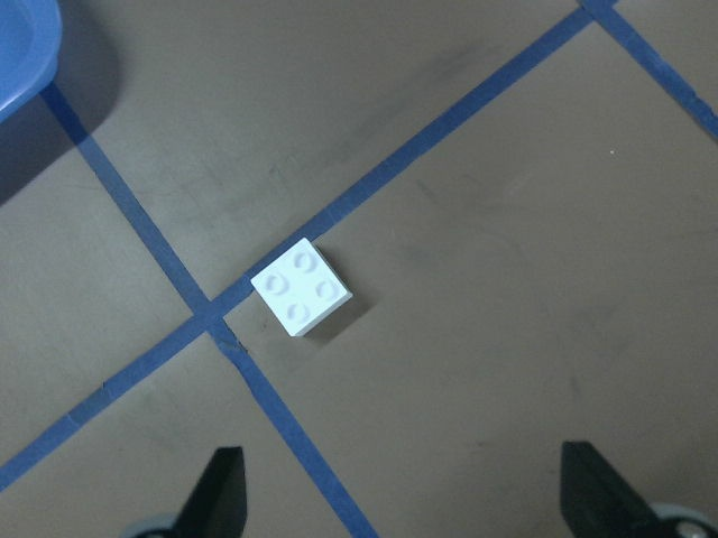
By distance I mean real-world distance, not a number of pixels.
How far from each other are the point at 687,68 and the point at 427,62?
0.119 m

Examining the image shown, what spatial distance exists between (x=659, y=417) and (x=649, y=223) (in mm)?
85

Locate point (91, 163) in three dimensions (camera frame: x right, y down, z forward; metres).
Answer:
(-0.139, -0.055, 0.269)

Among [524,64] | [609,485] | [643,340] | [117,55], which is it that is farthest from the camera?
[117,55]

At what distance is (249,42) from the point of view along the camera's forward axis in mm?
267

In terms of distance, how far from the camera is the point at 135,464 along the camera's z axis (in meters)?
0.248

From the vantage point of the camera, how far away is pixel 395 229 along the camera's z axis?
9.70 inches

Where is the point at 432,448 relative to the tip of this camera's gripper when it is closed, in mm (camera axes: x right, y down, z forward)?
(20, 23, 72)

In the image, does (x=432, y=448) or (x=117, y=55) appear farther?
(x=117, y=55)

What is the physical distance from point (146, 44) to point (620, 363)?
280 millimetres

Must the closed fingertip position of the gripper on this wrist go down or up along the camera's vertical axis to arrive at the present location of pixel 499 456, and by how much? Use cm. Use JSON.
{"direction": "down", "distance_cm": 2.5}

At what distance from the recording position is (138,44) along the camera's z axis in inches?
10.79

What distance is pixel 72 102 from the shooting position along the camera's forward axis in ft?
0.899

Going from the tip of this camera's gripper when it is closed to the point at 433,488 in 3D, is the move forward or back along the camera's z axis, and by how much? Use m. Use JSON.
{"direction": "forward", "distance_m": 0.070}

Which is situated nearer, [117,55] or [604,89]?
[604,89]

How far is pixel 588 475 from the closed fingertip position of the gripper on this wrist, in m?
0.055

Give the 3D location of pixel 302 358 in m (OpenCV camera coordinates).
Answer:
(-0.028, 0.042, 0.244)

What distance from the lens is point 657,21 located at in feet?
0.797

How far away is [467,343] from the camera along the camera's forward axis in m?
0.236

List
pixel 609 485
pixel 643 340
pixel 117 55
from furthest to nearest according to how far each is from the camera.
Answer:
1. pixel 117 55
2. pixel 643 340
3. pixel 609 485

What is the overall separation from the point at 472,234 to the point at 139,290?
0.164 meters

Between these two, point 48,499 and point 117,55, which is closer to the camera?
point 48,499

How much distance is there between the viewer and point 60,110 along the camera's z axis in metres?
0.274

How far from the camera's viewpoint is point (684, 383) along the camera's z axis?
0.731ft

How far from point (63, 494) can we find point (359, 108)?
0.236 m

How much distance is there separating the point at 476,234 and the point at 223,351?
0.431ft

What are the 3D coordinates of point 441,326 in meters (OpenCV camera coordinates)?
(0.037, 0.026, 0.238)
